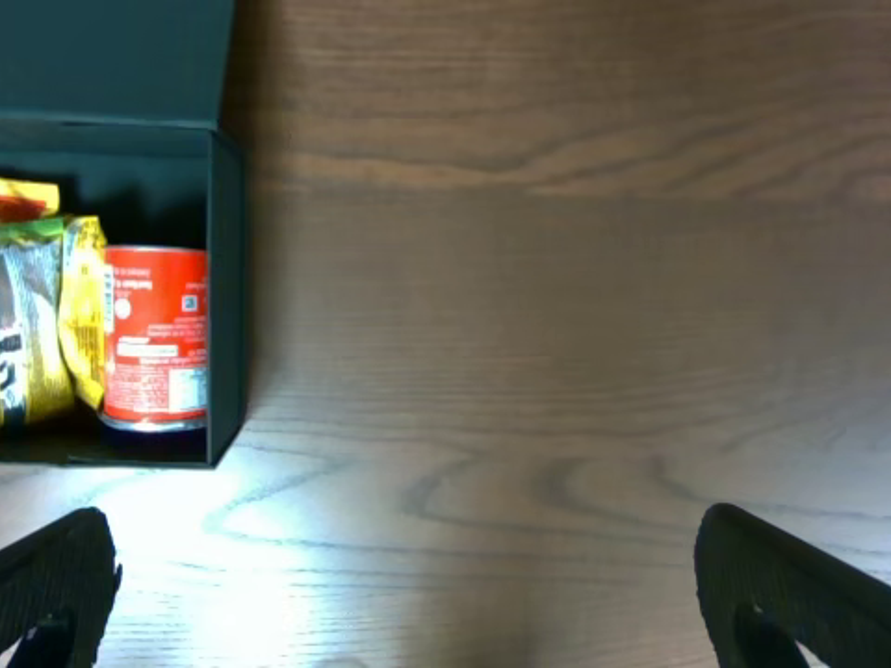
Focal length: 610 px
**Question:** fingertips to the red can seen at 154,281, forward component along the gripper's axis only?
Options: 0.06 meters | 0.12 meters | 0.03 meters | 0.24 meters
**Answer:** 0.24 meters

**Question:** How far away along the pointing direction is the box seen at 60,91 from the gripper fingertips?
Options: 0.13 meters | 0.25 meters | 0.06 meters | 0.03 meters
**Answer:** 0.25 meters

**Question:** Which way is the yellow packet seen at 80,299 from the fingertips, left or right, and how far?
Options: left: 0.18 meters | right: 0.18 meters
**Answer:** left: 0.18 meters

**Question:** Where along the depth axis is the yellow packet seen at 80,299, counting from the camera?
Options: 0.55 meters | 0.35 meters | 0.87 meters
**Answer:** 0.35 meters

**Question:** Please say if the red can is on the left or right of the tool.
Options: right | left
**Answer:** left

